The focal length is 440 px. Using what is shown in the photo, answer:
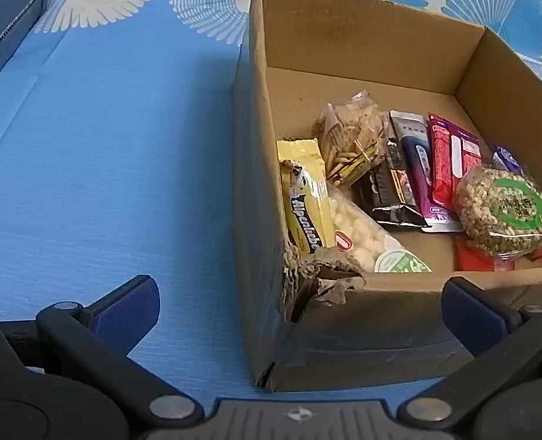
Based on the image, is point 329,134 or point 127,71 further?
point 127,71

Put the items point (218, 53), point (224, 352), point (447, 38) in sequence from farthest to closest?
point (218, 53) > point (447, 38) > point (224, 352)

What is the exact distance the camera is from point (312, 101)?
0.43 m

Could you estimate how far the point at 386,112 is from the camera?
0.44 meters

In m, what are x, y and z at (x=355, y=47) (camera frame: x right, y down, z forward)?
(0.091, -0.186, 0.441)

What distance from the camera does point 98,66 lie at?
1.484 feet

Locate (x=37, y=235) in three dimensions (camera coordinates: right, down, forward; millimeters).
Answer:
(-177, 15, 298)

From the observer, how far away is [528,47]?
69.7cm

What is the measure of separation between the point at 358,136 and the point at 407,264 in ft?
0.35

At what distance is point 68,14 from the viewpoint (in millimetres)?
513

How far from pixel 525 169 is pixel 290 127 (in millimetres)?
236

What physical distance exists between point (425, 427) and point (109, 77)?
47.1cm

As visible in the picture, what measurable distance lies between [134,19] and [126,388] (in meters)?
0.58

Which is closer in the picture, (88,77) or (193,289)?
(193,289)

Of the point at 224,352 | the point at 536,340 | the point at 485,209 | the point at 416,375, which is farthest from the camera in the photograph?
the point at 485,209

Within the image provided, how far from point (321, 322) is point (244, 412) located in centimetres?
12.3

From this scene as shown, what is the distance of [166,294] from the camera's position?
0.29m

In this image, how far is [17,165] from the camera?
0.34m

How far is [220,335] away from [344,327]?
0.12 meters

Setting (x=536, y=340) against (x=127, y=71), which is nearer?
(x=536, y=340)

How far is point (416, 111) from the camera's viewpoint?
455 mm

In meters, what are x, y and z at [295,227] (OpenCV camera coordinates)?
(0.014, 0.004, 0.261)

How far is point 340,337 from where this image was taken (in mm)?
192
